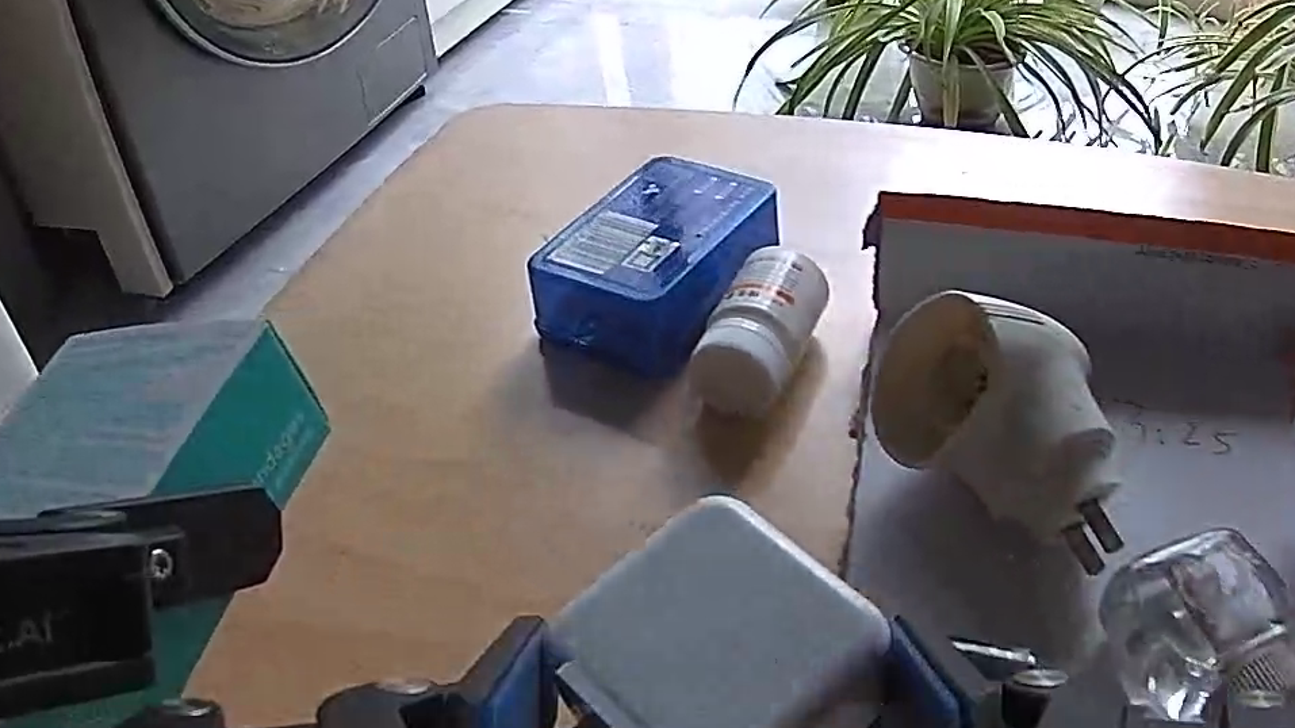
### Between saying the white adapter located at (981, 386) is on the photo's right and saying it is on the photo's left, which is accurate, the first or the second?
the first

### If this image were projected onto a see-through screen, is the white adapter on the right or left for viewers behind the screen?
left

